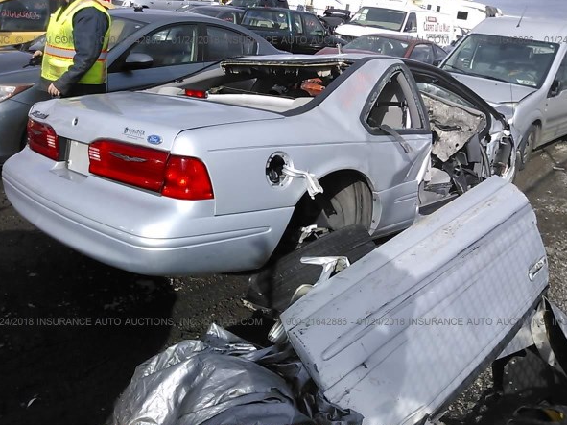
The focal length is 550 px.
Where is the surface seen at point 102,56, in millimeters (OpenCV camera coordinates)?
(-1356, -1169, 4105)

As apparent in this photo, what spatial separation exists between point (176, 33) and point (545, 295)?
4247 mm

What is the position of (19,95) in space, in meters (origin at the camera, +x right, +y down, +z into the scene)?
(-2.14, -0.95, 4.46)

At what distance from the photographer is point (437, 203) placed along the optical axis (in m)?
4.23

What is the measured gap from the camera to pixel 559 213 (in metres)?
5.71

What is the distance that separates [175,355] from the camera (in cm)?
186

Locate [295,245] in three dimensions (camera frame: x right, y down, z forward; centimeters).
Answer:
(6, 18, 306)

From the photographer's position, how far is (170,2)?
17436 millimetres

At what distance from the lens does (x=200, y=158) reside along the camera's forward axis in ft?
7.86

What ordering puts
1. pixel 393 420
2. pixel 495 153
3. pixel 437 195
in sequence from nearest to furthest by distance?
pixel 393 420, pixel 437 195, pixel 495 153

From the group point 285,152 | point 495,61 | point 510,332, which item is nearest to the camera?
point 510,332

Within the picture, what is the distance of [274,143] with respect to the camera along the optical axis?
262 cm

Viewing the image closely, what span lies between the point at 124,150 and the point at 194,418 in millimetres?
1396

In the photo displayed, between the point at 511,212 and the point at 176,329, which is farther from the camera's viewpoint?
the point at 176,329

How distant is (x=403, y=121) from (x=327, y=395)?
253 centimetres

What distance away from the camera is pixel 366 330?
172cm

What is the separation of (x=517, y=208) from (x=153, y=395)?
171 cm

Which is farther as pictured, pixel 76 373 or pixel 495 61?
pixel 495 61

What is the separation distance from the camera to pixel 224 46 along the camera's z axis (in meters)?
5.85

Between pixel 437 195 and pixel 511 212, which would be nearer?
pixel 511 212

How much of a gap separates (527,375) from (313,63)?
2155 mm

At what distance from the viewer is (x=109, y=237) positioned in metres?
2.47

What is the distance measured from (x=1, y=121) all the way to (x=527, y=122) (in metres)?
5.60
